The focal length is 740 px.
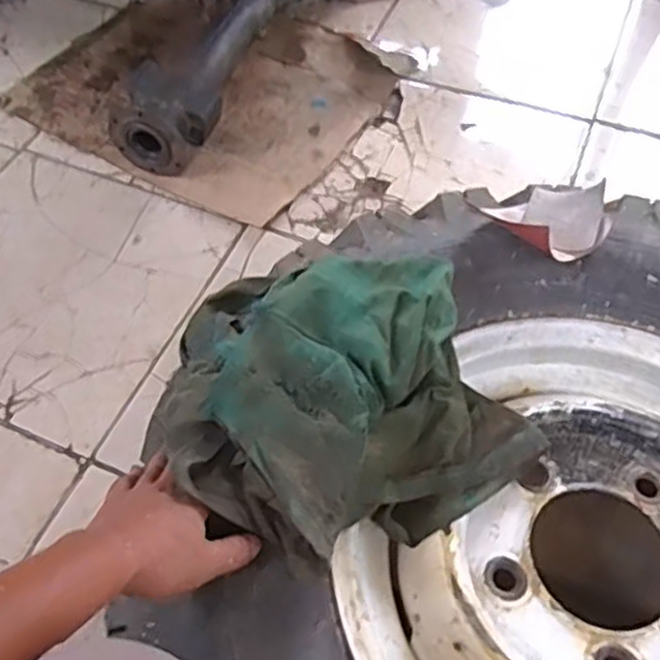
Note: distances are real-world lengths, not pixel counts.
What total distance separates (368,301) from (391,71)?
28.97 inches

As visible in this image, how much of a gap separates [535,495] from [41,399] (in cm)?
56.6

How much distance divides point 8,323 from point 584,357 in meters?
0.69

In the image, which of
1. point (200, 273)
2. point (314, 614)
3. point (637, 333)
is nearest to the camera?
point (314, 614)

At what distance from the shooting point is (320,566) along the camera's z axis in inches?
21.30

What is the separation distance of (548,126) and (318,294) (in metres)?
0.72

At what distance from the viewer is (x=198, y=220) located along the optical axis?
1.04m

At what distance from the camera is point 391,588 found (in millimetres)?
636

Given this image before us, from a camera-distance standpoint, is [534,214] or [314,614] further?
[534,214]

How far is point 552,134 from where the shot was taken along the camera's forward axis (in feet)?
3.80

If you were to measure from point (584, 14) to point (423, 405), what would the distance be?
1039 millimetres

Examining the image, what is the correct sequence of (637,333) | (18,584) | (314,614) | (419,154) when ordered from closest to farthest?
(18,584), (314,614), (637,333), (419,154)

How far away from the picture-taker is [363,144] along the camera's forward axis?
3.736 ft

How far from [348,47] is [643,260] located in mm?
741

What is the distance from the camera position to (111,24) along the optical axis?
1.29 m

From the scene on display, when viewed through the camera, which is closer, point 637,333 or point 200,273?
point 637,333

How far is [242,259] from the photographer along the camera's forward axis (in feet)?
3.29

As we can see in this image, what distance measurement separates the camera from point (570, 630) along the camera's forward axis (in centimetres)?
59.6

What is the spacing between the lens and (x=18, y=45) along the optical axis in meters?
1.26

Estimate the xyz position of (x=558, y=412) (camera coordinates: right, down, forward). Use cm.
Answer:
(20.5, 7.4, 68.7)

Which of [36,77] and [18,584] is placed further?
[36,77]

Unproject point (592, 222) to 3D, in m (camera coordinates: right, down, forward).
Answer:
(0.255, -0.106, 0.733)

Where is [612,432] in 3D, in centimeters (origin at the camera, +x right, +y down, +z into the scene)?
(25.1, 9.0, 68.5)
